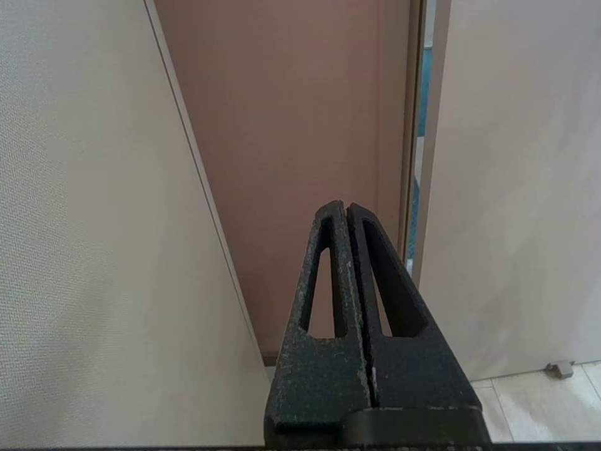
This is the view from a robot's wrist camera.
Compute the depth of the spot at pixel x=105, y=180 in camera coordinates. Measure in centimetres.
Approximately 32.6 cm.
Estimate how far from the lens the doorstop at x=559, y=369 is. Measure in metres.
0.839 m, roughly.
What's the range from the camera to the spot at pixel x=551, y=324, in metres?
Looks like 0.759 m.
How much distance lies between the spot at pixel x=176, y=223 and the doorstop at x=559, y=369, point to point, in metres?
About 0.843 m, straight-line.
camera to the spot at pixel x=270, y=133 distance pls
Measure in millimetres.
607 mm or so.
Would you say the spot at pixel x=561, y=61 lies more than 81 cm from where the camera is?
no
